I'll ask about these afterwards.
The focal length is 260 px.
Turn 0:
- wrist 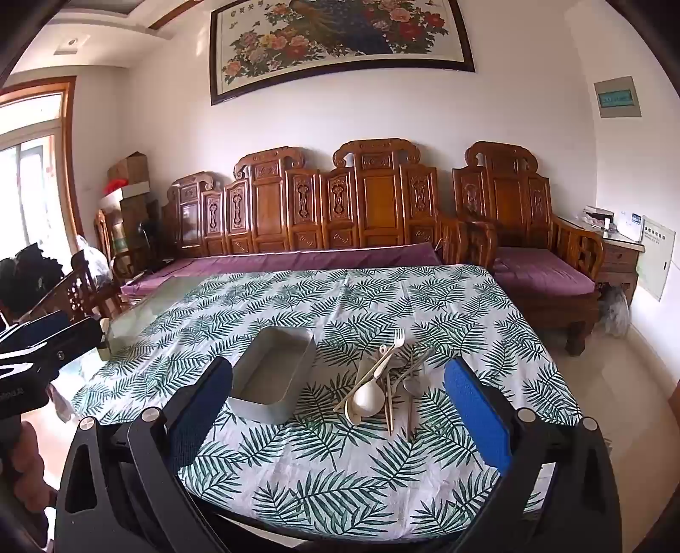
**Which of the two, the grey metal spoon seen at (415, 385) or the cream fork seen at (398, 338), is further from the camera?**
cream fork

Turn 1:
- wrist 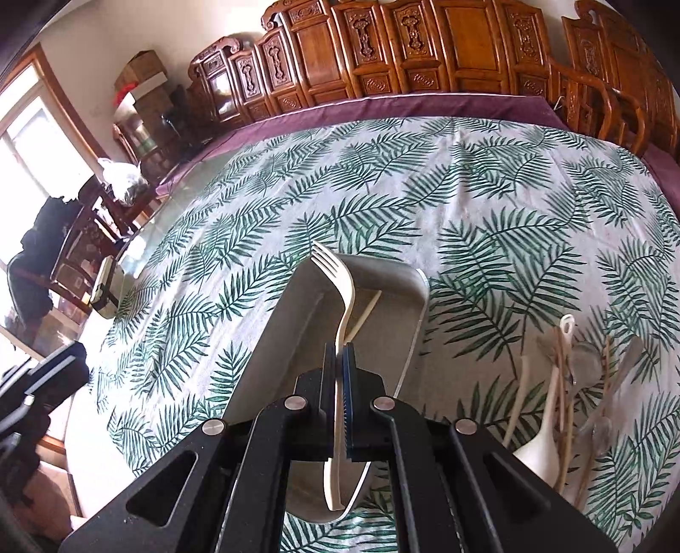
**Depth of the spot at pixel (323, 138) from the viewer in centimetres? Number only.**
52.5

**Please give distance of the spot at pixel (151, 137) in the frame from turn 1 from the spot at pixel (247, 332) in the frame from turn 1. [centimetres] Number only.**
181.2

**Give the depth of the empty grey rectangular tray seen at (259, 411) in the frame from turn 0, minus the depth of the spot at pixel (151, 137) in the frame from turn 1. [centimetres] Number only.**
-84.0

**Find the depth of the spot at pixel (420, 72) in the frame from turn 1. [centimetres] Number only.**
79.0

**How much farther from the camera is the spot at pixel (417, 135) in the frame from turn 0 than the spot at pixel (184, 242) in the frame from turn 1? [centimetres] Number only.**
87.0

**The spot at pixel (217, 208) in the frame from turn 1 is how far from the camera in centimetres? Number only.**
49.7

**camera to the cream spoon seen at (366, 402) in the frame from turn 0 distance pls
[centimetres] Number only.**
38.2

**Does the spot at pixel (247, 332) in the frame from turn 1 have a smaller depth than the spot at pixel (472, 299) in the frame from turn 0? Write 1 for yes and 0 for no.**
1

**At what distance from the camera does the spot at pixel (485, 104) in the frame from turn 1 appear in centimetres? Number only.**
65.6

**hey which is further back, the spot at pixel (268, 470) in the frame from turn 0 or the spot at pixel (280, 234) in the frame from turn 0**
spot at pixel (280, 234) in the frame from turn 0

